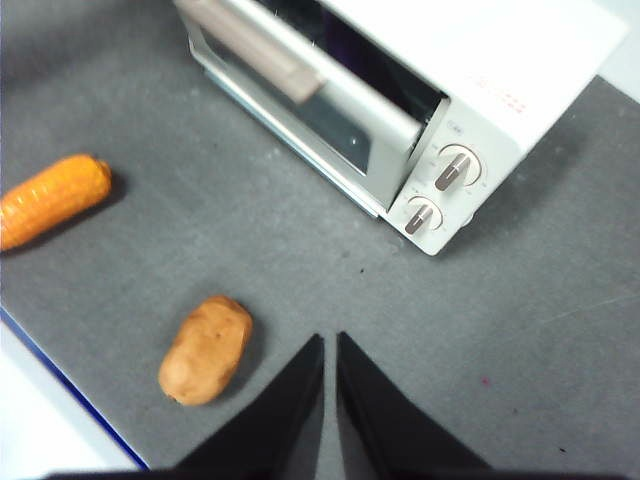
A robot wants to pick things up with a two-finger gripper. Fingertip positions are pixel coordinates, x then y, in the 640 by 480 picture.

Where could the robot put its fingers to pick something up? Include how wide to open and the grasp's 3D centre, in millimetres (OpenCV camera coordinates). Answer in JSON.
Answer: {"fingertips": [[165, 336], [253, 365]], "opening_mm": 77, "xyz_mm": [-99, 94, 379]}

